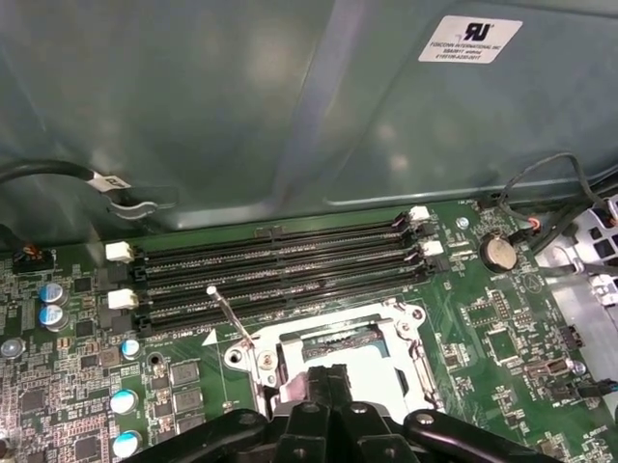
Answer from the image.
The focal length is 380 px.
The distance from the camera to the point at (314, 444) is 7.8cm.
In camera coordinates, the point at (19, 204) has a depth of 13.6cm.
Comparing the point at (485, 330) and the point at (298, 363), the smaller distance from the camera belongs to the point at (298, 363).
